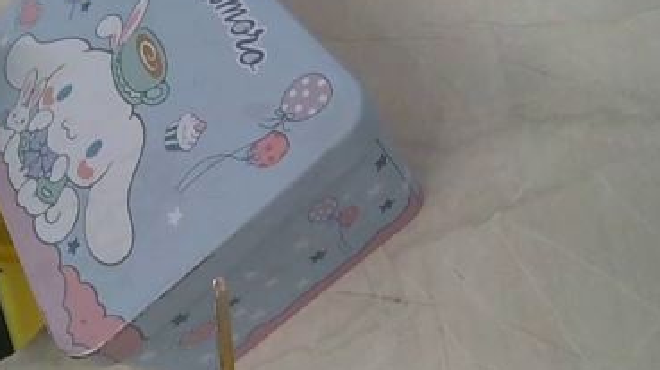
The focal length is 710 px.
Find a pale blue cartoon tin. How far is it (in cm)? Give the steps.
Pixel: (170, 134)
Edge pixels: (33, 285), (300, 24)
Size in pixels = sqrt((300 - 33)^2 + (285 - 24)^2) = 373 px
True size ≈ 12.7 cm
Depth = focal length * true size / size in pixels = 710 * 12.7 / 373 = 24.2 cm
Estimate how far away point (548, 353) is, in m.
0.226
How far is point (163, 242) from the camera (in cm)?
22.2
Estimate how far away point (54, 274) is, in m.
0.241
